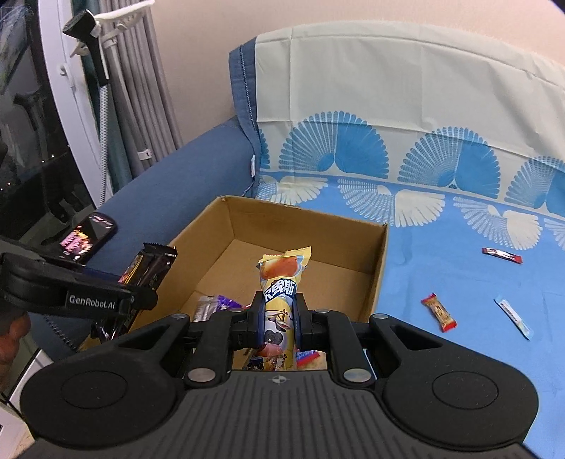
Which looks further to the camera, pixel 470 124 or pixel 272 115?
pixel 272 115

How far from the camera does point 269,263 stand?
0.15m

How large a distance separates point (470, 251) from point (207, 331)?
537mm

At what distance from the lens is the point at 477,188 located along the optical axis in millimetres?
502

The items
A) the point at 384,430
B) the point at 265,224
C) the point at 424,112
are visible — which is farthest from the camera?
the point at 424,112

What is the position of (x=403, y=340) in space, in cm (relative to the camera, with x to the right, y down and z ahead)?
(4.1, 3.5, 7.7)

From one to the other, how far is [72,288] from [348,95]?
0.60 metres

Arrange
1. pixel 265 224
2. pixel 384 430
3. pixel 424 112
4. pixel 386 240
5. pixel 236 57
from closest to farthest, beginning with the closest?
pixel 384 430 < pixel 386 240 < pixel 265 224 < pixel 424 112 < pixel 236 57

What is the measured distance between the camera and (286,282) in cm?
13.8

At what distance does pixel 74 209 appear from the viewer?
1138mm

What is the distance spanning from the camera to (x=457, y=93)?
422 millimetres

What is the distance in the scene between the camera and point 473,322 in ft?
1.06

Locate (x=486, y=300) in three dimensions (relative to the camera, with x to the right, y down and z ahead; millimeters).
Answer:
(358, 111, 345)

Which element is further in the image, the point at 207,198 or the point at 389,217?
the point at 389,217

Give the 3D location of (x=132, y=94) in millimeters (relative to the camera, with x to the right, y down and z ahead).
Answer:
(-521, -500, 726)

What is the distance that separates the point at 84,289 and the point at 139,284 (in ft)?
0.27

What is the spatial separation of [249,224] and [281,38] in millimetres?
468

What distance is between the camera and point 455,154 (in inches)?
19.31

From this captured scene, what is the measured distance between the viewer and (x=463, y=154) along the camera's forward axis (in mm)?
483

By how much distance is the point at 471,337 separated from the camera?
0.31 m

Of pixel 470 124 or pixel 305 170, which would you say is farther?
pixel 305 170

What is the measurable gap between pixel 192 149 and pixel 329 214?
1.227 feet

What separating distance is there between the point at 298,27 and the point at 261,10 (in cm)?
20.7
